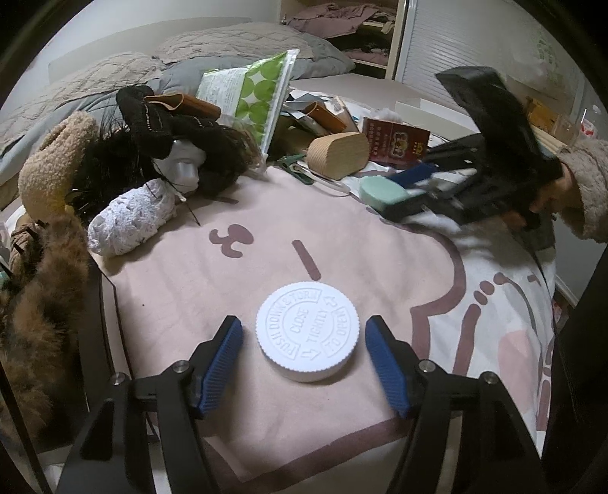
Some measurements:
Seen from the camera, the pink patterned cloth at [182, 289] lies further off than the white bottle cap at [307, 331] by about 3.0 centimeters.
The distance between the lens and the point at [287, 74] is 18.9 centimeters.
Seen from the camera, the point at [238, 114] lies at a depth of 20.7 centimeters.
